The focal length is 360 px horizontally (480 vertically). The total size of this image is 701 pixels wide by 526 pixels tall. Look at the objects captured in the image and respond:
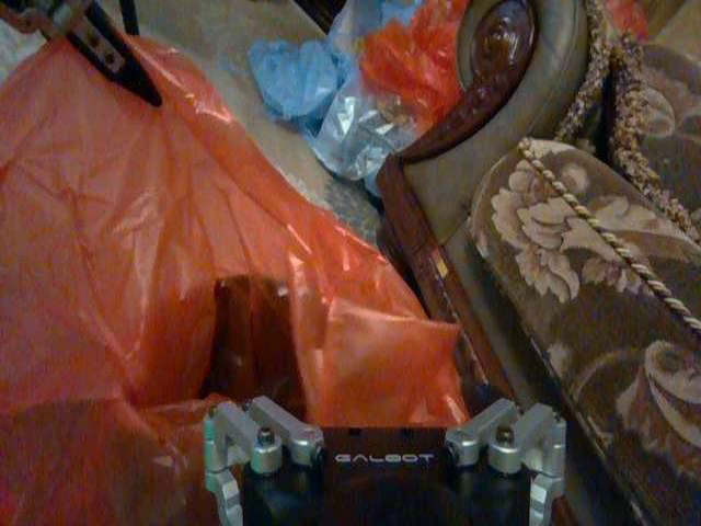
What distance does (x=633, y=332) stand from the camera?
46.3 centimetres

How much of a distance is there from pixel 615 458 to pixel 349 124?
819 millimetres

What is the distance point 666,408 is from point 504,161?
1.190ft

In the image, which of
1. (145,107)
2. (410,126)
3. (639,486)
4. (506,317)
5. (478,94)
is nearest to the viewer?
(145,107)

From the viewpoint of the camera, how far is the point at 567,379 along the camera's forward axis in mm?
508

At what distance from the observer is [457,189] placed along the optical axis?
0.787 meters

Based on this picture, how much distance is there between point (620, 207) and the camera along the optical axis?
518 millimetres

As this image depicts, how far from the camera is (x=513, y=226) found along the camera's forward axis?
1.955 ft

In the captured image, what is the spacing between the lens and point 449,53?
104.1cm

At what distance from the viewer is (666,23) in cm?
195.8

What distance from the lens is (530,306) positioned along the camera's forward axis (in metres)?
0.559

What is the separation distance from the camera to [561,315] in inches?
20.54

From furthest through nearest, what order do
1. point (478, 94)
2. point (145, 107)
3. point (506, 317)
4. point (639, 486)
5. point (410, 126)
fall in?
point (410, 126), point (478, 94), point (506, 317), point (639, 486), point (145, 107)

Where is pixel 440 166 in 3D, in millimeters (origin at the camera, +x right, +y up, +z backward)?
(203, 184, -834)

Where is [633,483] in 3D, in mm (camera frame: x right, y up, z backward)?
(346, -197, -439)

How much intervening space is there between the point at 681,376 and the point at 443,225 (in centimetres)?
46.6

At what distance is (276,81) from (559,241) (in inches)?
32.61

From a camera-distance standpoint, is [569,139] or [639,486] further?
[569,139]

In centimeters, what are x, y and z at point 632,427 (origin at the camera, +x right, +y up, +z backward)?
(35.0, -14.8, -44.5)

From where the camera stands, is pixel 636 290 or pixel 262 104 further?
pixel 262 104

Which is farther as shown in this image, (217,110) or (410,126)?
(410,126)

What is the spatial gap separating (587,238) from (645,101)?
0.254m

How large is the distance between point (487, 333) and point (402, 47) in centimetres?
64.0
